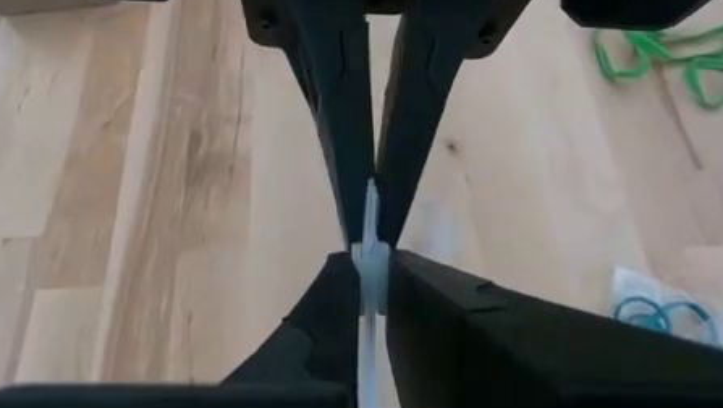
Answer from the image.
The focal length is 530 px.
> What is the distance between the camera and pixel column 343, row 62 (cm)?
It's 11cm away.
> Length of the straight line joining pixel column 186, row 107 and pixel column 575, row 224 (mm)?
roughly 261mm
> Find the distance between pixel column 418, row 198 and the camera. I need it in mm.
The depth is 320mm.
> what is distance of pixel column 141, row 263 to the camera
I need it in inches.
It's roughly 12in from the lens.
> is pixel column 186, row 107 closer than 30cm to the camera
no
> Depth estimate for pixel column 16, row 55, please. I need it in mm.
I'd say 385mm.
